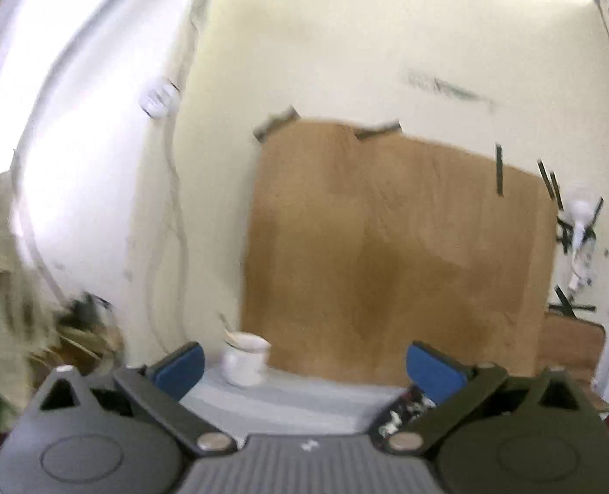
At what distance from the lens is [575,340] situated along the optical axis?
0.695 meters

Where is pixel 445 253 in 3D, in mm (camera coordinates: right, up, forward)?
(316, -12, 680)

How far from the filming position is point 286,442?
59 millimetres

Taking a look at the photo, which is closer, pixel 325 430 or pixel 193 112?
pixel 325 430

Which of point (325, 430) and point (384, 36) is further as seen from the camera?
point (384, 36)

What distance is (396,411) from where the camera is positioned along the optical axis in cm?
54.4

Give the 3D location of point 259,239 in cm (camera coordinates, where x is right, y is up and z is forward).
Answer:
(-9.3, 1.6, 66.5)

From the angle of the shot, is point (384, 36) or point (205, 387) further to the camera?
point (384, 36)

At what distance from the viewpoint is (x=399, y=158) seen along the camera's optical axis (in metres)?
0.658

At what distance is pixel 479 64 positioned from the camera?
64.5 centimetres

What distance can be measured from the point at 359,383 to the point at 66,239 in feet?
2.334

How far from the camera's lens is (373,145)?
2.149 ft

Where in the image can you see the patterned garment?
(402, 410)

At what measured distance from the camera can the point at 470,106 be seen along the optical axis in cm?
65.6

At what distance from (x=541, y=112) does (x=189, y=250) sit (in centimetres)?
97.5

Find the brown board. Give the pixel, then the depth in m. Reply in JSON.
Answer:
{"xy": [393, 254], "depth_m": 0.676}

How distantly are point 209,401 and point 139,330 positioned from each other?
212 mm

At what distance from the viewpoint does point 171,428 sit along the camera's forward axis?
0.198ft

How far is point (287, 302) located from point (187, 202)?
311mm
